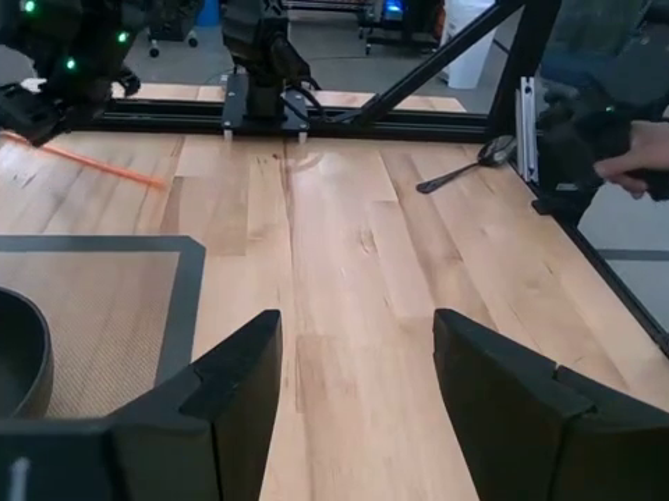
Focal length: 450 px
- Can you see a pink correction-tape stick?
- no
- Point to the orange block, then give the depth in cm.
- I can't tell, because I don't see any orange block.
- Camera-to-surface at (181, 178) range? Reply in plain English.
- The surface at (181, 178) appears at a camera distance of 55.2 centimeters.
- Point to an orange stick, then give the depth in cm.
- (110, 170), 54.8 centimeters
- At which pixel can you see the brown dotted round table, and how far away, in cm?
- I can't tell, because I don't see any brown dotted round table.
